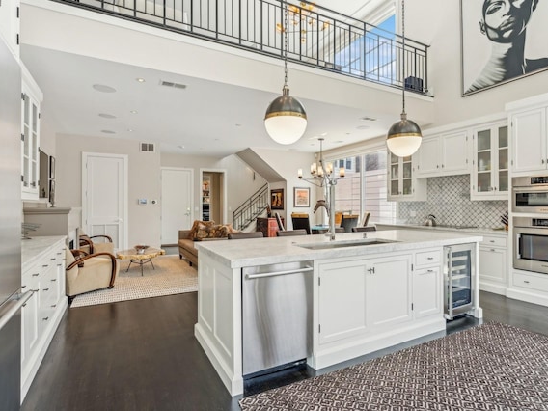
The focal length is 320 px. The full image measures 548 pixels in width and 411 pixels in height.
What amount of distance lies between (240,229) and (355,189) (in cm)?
432

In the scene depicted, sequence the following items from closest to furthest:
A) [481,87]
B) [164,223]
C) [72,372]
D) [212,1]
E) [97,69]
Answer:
[72,372] → [97,69] → [481,87] → [212,1] → [164,223]

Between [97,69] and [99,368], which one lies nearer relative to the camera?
[99,368]

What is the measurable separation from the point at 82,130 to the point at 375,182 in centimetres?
677

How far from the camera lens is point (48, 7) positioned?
316cm

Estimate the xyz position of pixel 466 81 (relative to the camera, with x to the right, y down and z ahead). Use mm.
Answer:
(3414, -2196, 5514)

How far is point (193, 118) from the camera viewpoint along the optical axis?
585cm

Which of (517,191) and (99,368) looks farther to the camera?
(517,191)

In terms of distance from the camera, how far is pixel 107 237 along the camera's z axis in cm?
712

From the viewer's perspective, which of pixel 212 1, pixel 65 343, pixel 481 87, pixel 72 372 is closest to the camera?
pixel 72 372

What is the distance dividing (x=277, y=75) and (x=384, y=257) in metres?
2.87

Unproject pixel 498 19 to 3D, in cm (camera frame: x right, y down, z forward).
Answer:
(365, -302, 504)

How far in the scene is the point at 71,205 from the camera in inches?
287

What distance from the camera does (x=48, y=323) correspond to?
3105 mm

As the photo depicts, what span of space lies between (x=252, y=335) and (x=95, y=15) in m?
3.50

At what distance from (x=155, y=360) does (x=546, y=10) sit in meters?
6.59

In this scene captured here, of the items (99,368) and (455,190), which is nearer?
(99,368)

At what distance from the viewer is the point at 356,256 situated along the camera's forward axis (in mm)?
2733

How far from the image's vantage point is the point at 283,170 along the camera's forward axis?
9269 mm

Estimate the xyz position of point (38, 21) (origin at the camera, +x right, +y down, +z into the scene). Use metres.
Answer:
(-2.28, -1.78, 3.15)

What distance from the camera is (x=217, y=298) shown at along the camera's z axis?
2.61 metres

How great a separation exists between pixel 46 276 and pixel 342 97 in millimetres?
4332

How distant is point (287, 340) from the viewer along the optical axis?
8.11 ft
